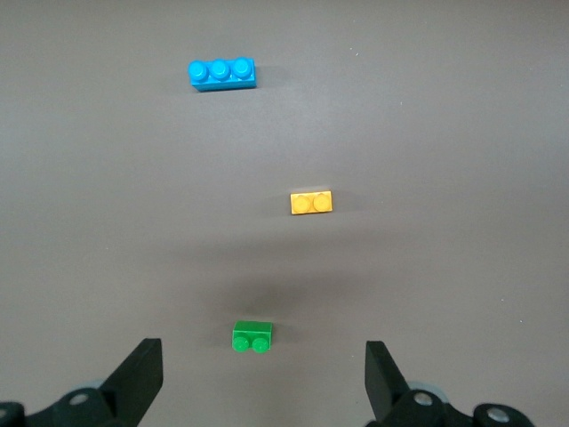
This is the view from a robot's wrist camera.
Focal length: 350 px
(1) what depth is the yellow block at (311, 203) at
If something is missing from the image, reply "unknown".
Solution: 20.8 inches.
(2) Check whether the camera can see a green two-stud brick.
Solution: Yes.
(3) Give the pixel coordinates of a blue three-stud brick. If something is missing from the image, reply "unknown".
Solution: (223, 73)
